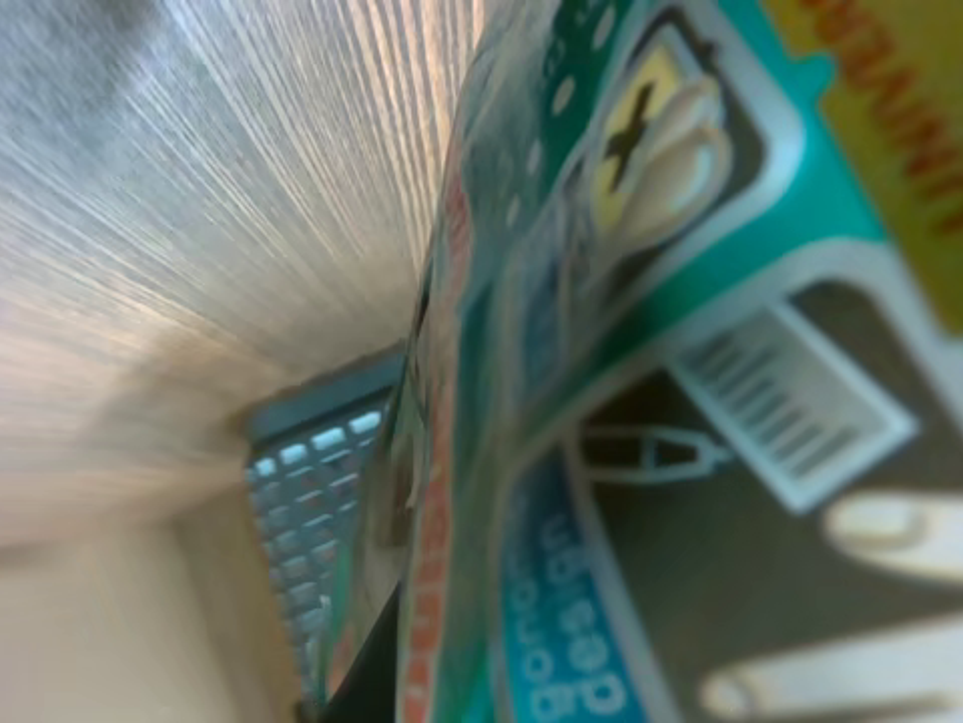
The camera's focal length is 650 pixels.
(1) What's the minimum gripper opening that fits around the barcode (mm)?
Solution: 11 millimetres
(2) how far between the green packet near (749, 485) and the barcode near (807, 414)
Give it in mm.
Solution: 7 millimetres
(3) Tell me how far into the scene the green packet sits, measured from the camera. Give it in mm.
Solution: 53 millimetres
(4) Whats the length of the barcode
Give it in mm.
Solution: 16 millimetres
